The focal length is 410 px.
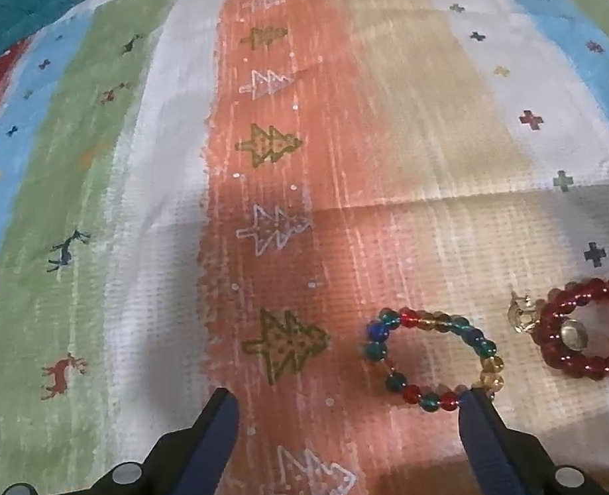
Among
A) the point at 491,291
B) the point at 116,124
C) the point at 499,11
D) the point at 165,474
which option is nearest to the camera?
the point at 165,474

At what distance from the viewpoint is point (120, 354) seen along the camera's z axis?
0.662ft

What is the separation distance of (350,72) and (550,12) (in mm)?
278

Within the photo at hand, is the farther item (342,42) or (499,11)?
(499,11)

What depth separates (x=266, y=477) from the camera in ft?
0.531

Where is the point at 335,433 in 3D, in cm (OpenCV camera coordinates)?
(1.3, 8.4, 17.2)

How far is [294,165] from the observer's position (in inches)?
9.97

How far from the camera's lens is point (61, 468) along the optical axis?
0.172 m

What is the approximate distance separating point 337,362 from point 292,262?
0.060 meters

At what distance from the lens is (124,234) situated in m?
0.239

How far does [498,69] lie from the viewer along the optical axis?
0.290 meters

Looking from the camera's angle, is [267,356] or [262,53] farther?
[262,53]

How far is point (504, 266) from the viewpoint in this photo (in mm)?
209

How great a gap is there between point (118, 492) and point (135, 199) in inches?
8.46

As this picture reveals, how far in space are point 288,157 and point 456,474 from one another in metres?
0.206

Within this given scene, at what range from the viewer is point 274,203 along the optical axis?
240 mm

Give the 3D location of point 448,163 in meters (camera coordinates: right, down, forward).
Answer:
(0.090, -0.056, 0.246)

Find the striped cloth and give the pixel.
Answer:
(109, 188)
